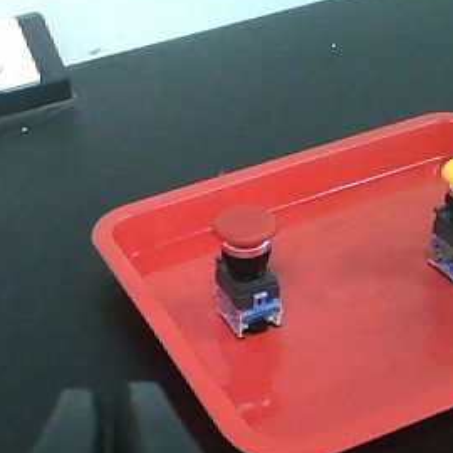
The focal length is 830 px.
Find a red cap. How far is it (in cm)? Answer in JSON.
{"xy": [245, 225], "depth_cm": 48.5}
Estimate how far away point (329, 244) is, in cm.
58.8
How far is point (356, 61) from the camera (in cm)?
84.8
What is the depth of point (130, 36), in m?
0.943
